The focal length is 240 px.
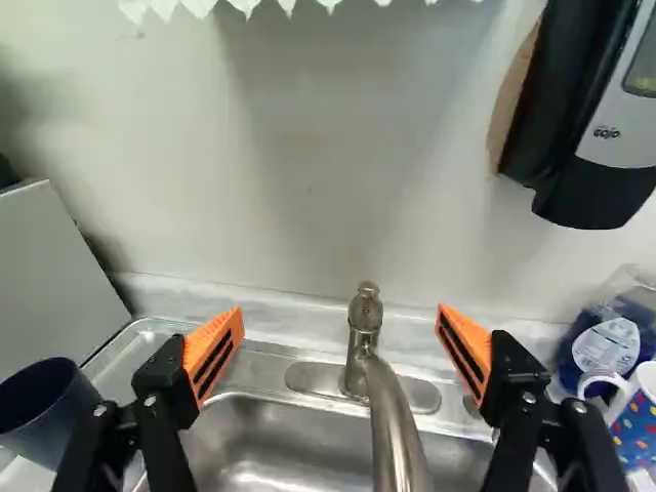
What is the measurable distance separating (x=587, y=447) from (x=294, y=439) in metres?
0.471

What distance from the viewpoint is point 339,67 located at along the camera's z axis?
10.83 inches

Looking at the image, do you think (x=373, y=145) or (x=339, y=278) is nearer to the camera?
(x=373, y=145)

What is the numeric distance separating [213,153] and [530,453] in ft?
1.407

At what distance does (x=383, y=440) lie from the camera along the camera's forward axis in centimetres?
18.1

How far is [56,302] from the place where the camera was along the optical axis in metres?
0.373

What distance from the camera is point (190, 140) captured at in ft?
1.154

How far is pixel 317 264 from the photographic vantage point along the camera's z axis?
0.433 meters

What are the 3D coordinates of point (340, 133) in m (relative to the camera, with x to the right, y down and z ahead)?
(0.004, -0.155, 0.312)

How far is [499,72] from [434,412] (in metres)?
0.458

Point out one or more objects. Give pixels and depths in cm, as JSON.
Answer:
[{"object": "metal tray", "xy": [139, 354], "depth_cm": 48.1}, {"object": "faucet", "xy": [395, 429], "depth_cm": 18.2}]

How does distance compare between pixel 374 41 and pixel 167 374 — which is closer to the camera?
pixel 167 374

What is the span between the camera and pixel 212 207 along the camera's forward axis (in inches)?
15.95

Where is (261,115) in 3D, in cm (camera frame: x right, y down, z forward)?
(-9.9, -18.2, 31.6)

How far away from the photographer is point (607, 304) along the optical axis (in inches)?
13.53

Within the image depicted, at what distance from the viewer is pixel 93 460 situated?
0.266 ft

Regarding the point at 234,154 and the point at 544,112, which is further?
the point at 234,154

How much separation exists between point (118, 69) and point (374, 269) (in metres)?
0.460
